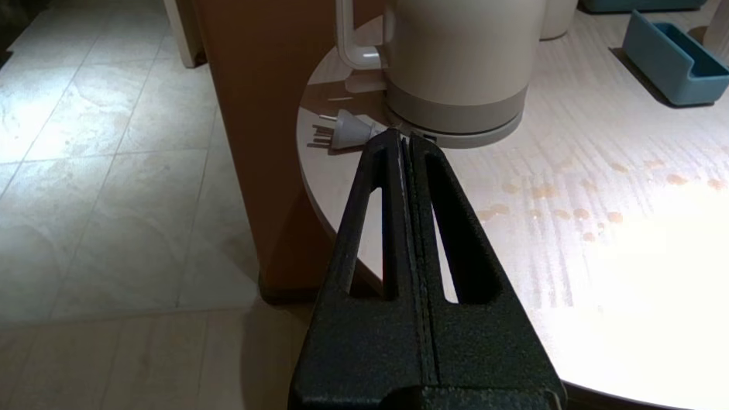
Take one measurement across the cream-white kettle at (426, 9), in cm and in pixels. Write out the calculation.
Actual size ≈ 17.6 cm
Opposite edges: (335, 0), (541, 22)
Size in pixels = √((541 − 335)² + (22 − 0)²) = 207 px
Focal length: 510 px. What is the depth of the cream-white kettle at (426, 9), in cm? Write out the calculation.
Depth = focal length × actual size ÷ size in pixels = 510 × 17.6 ÷ 207 = 43.4 cm
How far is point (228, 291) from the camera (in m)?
1.240
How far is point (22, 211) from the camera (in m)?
1.433
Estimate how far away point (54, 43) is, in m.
2.134
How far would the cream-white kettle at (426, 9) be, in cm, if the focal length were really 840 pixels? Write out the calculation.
Depth = focal length × actual size ÷ size in pixels = 840 × 17.6 ÷ 207 = 71.4 cm
